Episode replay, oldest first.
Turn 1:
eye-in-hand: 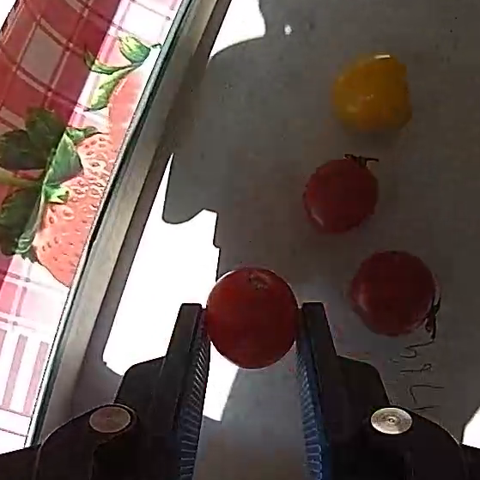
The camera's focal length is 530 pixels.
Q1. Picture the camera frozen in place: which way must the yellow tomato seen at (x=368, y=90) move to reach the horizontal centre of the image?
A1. left

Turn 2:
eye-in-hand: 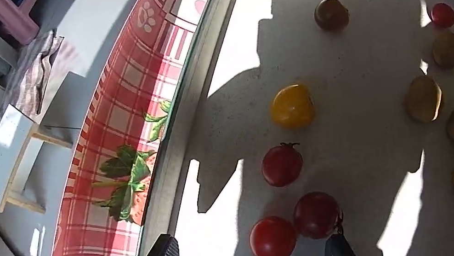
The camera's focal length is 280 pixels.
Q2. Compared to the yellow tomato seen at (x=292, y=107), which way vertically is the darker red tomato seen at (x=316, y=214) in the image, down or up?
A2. down

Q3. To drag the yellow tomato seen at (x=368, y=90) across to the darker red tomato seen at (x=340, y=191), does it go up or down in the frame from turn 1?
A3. down

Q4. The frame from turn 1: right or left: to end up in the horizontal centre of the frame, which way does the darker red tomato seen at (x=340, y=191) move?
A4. left

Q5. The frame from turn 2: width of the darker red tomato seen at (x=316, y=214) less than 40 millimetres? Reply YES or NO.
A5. YES.

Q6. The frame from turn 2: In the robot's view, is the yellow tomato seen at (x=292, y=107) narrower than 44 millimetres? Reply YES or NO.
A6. YES.

